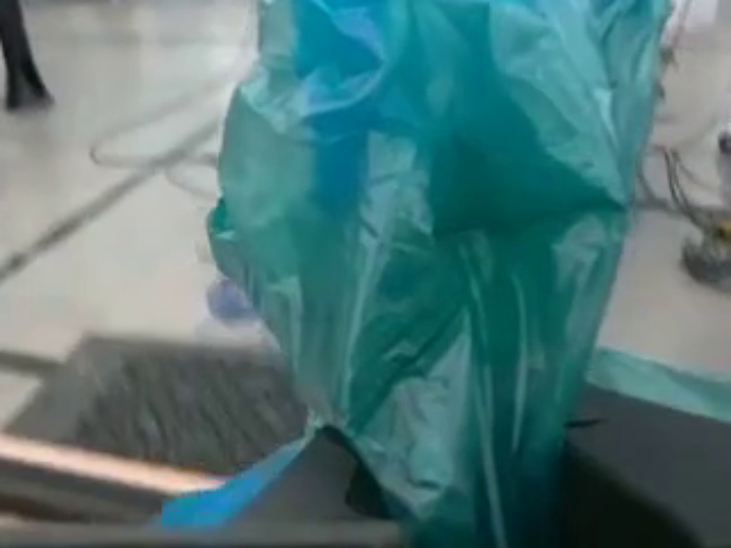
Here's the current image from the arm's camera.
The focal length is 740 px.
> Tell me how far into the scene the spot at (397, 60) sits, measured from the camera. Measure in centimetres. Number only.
7.5
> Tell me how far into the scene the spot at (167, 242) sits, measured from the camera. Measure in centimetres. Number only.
234.8
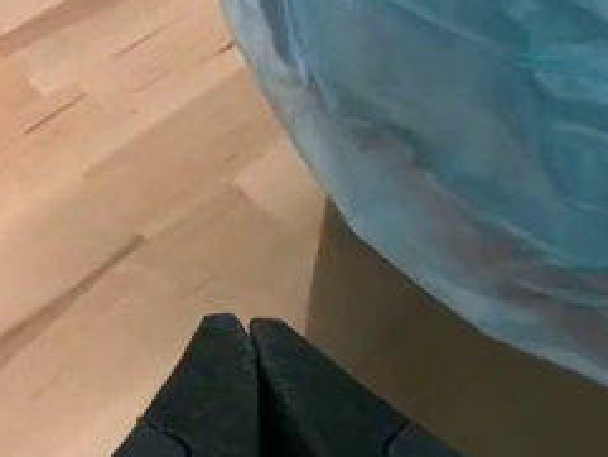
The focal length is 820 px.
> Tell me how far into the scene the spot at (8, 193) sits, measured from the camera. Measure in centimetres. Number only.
33.0
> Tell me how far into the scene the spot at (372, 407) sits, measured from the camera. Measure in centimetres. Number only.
7.8
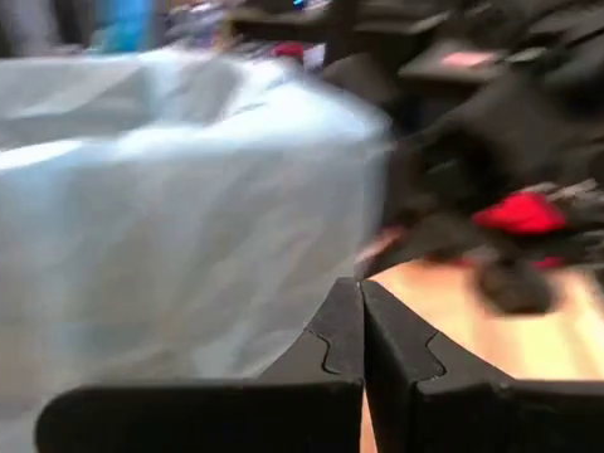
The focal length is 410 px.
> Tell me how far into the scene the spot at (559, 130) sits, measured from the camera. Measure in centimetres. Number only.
17.8
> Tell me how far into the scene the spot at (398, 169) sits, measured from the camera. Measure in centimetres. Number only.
22.0
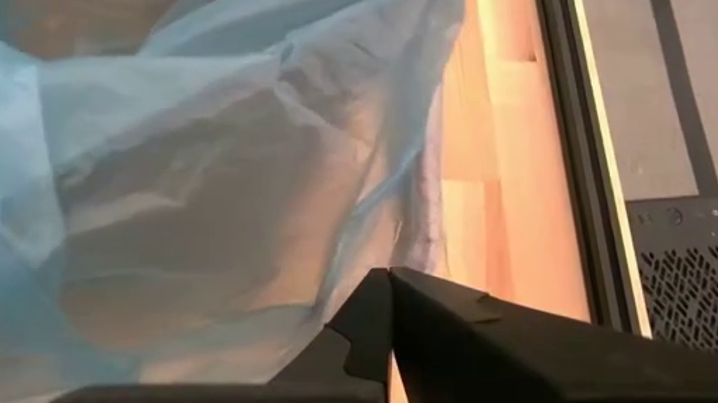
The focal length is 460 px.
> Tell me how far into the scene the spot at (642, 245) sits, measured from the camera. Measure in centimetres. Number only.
55.8
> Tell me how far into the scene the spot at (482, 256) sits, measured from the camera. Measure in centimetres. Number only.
31.6
